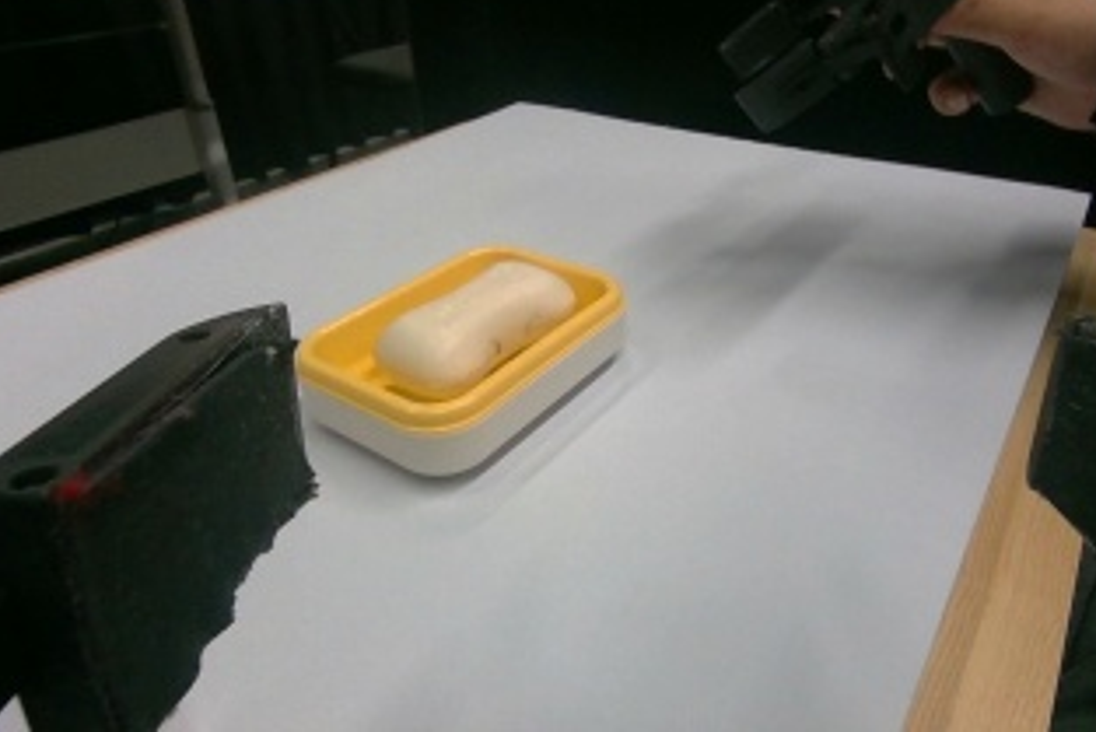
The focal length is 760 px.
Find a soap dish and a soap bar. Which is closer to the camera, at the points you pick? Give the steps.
Soap dish: pixel (439, 436), depth: about 26.8 cm
Soap bar: pixel (449, 341), depth: about 30.0 cm
Compare the depths: 26.8 < 30.0
Closer: soap dish
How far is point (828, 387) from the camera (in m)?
0.333
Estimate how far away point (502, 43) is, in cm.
118.7
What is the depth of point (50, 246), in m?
1.895
